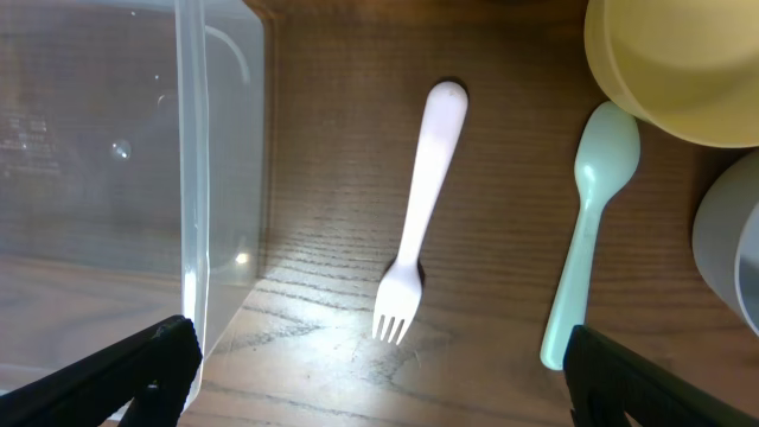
If you had to point to where the round yellow bowl at (x=670, y=48) isn't, would you point right or left of centre?
=> left
To slide the round yellow bowl at (x=670, y=48) to the nearest side edge of the photo, which way should it move, left or right?
=> right
